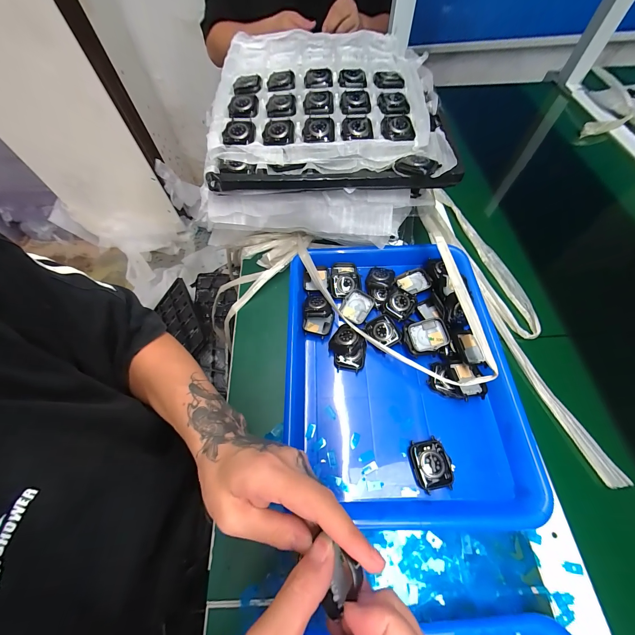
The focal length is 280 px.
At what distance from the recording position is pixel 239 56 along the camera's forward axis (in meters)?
0.440

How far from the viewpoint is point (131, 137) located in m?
1.054

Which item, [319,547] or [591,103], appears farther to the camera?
[591,103]

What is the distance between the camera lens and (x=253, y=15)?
2.251ft

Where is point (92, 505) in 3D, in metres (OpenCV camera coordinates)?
(-0.177, 0.148, 0.219)

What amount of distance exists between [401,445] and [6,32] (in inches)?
58.30

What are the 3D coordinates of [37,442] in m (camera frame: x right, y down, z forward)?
(-0.185, 0.083, 0.184)

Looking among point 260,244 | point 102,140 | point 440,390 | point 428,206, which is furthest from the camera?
point 102,140

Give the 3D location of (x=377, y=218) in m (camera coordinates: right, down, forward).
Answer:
(0.079, -0.131, 0.367)

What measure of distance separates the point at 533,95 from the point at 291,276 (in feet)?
2.666

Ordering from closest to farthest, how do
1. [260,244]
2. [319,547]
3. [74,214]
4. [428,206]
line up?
[319,547]
[428,206]
[260,244]
[74,214]

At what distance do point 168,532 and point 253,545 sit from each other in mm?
100

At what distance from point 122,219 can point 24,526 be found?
4.675 feet

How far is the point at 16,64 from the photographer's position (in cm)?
87.1

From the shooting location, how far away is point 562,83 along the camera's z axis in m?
0.645

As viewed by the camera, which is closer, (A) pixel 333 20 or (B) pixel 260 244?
(B) pixel 260 244

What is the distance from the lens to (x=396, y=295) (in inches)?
14.39

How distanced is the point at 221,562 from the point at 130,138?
1360mm

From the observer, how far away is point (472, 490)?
0.917 ft

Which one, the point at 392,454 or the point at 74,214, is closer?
the point at 392,454

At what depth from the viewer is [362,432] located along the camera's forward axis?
1.018 ft

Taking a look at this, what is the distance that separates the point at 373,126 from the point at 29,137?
136.3cm

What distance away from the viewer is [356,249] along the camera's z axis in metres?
0.405
